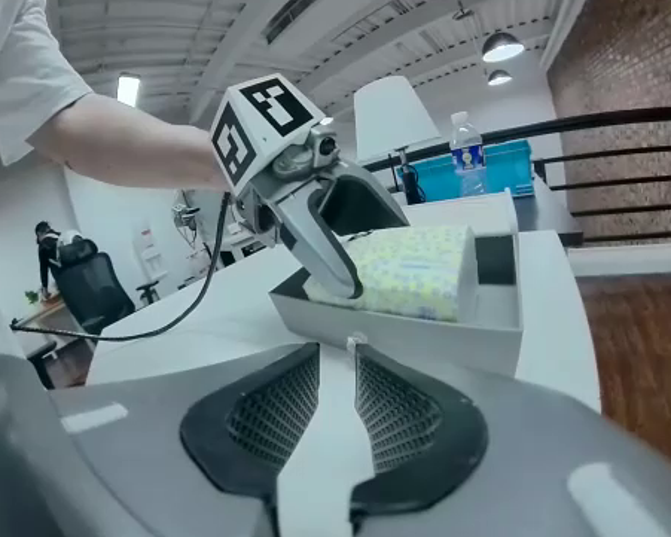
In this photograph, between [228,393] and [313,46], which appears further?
[313,46]

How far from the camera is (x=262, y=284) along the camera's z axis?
0.460 metres

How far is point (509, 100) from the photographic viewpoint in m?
2.909

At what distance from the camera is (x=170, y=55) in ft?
4.582

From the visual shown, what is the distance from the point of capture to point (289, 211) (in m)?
0.159

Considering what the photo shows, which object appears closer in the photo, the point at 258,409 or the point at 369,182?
the point at 258,409

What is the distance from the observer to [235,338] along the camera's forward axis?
11.68 inches

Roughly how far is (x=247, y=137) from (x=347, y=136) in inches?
214.64

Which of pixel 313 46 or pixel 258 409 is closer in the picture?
pixel 258 409

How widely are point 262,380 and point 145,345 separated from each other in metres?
0.414

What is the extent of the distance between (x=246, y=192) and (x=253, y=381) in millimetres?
147

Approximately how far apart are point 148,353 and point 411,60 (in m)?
4.963

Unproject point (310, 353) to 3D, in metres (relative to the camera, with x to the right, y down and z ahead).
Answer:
(-0.011, 0.039, 0.101)

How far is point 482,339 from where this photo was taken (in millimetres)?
118

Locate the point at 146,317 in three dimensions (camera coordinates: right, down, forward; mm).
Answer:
(-443, 129, 440)

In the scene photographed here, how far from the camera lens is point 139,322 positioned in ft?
1.389

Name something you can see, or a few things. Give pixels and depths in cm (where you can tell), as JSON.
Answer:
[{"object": "pack", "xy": [420, 269]}, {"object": "box", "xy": [411, 323], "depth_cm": 14.8}]

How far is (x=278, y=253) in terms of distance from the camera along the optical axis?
652mm
